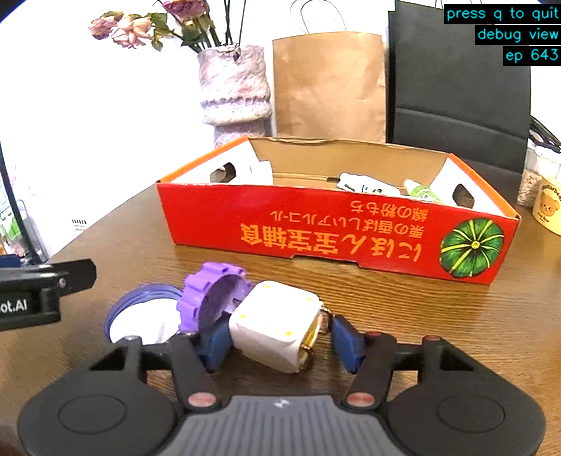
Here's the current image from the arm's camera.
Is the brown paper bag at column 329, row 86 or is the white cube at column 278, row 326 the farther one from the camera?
brown paper bag
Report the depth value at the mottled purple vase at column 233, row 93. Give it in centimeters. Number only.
41.7
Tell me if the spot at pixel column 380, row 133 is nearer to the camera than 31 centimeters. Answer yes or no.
No
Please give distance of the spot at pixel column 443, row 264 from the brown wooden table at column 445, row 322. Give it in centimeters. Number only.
5.3
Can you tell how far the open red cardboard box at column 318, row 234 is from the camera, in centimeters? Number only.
21.9
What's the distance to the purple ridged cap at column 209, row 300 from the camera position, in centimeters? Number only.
13.4
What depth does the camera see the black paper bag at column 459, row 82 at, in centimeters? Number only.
31.1
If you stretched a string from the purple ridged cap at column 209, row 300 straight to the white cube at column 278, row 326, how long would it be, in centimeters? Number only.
3.9
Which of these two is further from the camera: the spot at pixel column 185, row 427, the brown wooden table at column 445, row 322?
brown wooden table at column 445, row 322
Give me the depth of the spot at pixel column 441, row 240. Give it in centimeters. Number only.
18.6
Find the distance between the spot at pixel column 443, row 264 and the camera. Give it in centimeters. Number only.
19.6
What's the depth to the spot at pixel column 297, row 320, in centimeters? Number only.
12.6
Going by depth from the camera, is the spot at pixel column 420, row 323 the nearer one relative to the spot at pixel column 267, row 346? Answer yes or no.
No
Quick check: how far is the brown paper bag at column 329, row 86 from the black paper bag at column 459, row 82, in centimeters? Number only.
22.6
